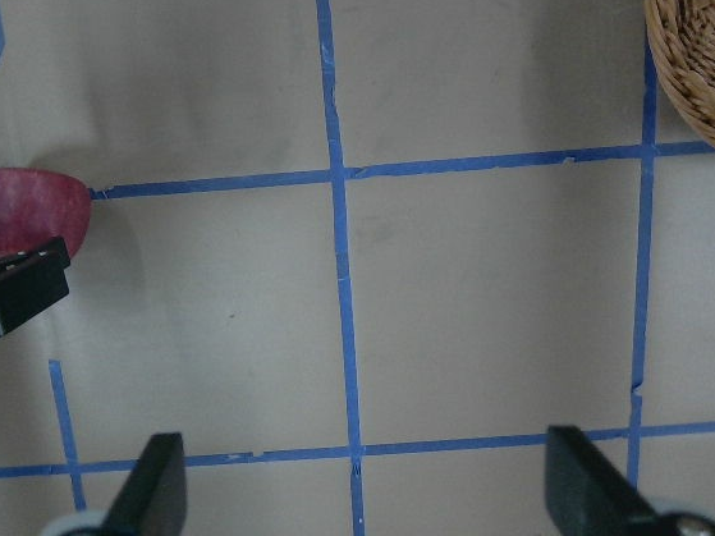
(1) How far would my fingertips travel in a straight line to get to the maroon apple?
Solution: 0.328 m.
